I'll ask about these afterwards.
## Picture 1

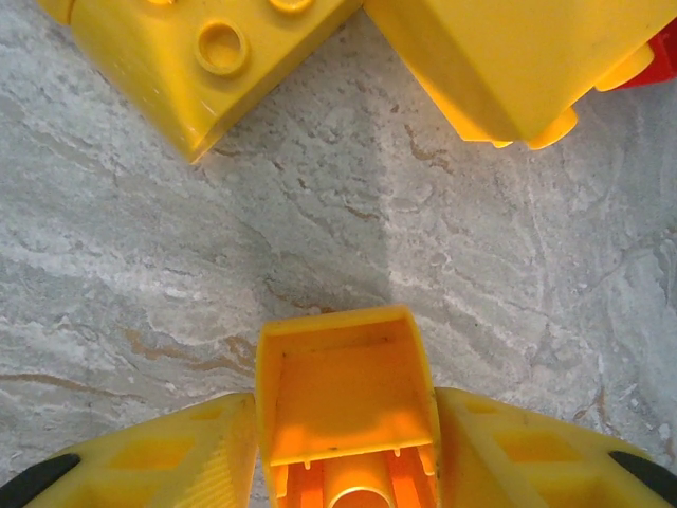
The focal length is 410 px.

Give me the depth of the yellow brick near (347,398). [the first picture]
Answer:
8.9 centimeters from the camera.
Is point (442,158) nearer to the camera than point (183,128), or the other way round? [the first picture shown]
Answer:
Point (183,128), I think.
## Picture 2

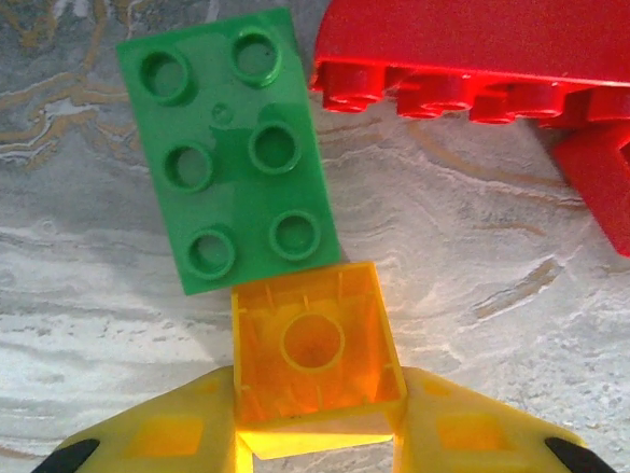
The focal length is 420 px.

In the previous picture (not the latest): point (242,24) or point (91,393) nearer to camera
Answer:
Point (242,24), I think.
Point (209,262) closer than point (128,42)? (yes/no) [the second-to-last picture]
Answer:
No
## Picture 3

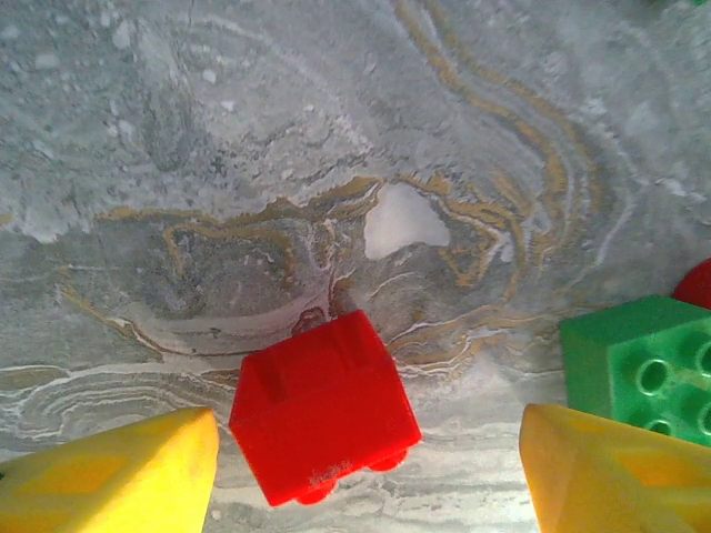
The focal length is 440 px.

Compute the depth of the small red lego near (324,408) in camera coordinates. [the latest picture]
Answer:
8.0 centimeters from the camera.
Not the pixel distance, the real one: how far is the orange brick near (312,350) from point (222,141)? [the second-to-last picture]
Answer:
About 4.4 centimeters, straight-line.
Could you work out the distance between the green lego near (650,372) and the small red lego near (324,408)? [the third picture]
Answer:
roughly 8.0 centimeters
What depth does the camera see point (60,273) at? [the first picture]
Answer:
Depth: 10.3 centimeters.
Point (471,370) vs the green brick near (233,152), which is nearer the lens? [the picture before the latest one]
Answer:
The nearer one is the green brick near (233,152).
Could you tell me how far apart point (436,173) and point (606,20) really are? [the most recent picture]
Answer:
approx 5.7 centimeters
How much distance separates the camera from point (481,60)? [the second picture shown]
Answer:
The camera is 6.5 centimeters from point (481,60).
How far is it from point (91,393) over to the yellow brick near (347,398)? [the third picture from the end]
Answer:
Somewhere around 7.4 centimeters.
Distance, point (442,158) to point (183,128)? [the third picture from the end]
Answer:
Roughly 5.9 centimeters in a straight line.
